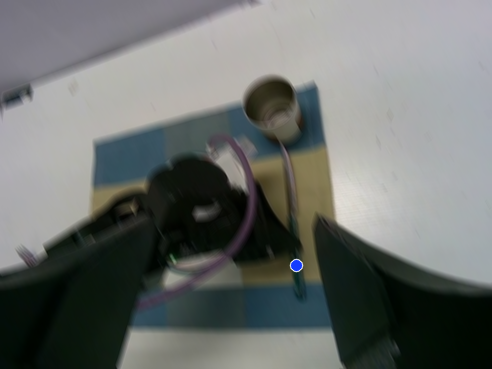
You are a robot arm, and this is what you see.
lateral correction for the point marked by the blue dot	Right.
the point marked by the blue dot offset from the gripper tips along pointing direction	4 inches.
